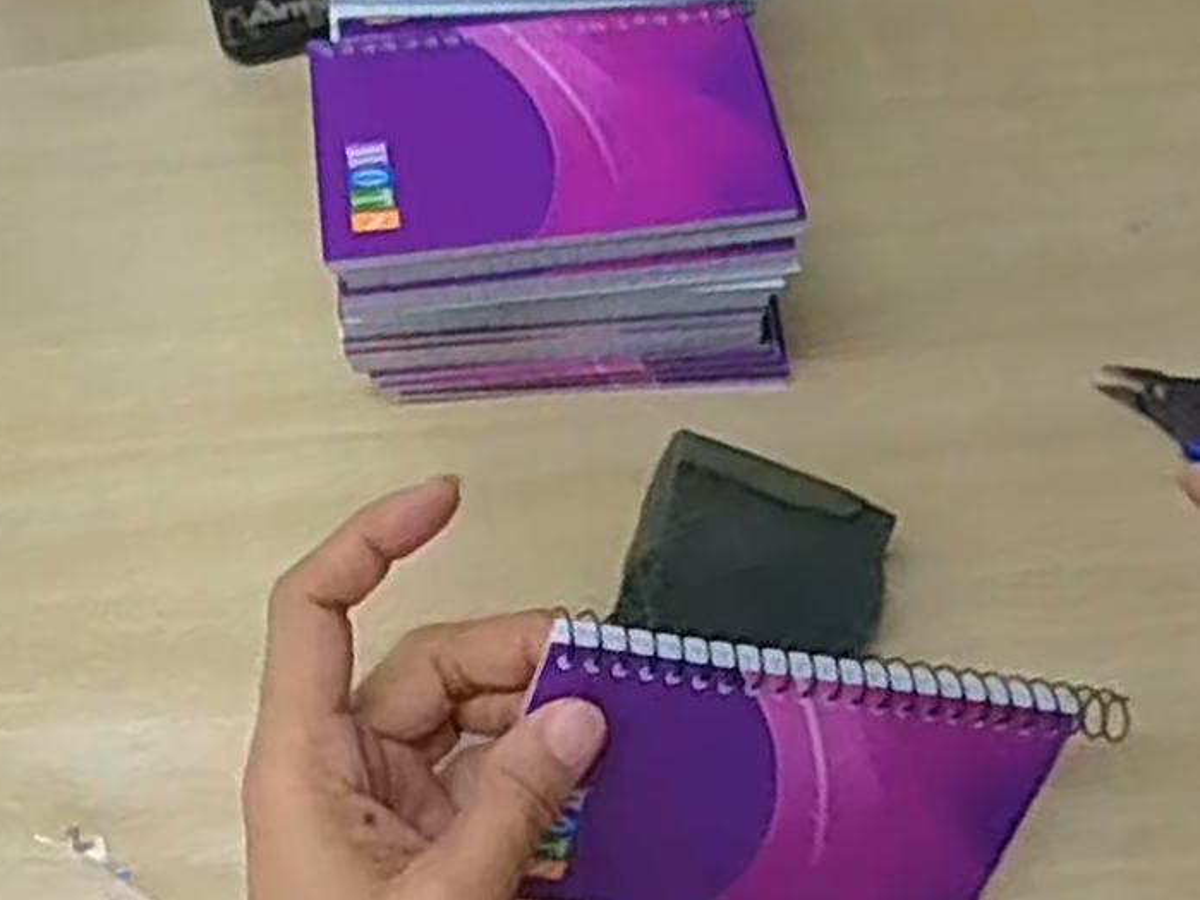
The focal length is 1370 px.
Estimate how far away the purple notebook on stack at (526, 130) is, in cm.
39.4
